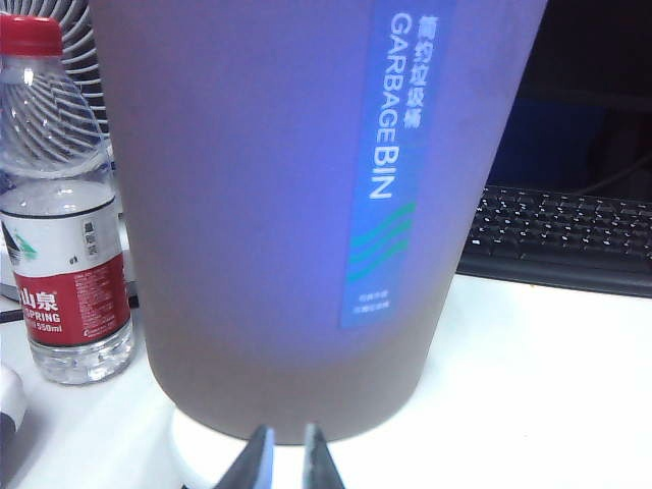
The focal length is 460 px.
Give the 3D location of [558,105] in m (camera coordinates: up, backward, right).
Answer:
(0.162, -0.538, 0.259)

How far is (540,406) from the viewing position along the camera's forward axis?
256 mm

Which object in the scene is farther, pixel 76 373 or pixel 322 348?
pixel 76 373

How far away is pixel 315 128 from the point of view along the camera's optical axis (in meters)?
0.138

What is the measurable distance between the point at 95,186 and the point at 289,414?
0.181 metres

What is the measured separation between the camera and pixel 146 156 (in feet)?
0.527

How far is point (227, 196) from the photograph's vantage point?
0.154m

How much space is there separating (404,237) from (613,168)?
1.476 feet

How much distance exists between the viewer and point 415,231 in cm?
17.1

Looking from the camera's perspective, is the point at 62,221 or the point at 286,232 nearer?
the point at 286,232

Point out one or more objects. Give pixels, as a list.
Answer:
- water bottle (63, 203)

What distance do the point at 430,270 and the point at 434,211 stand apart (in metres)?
0.031

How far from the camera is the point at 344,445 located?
0.720 ft

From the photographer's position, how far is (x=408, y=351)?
214 millimetres

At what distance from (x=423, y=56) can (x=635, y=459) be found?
0.226m

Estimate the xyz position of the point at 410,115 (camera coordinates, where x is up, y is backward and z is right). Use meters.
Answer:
(0.040, -0.142, 0.023)

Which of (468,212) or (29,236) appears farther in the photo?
(29,236)

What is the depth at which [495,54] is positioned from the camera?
0.487ft
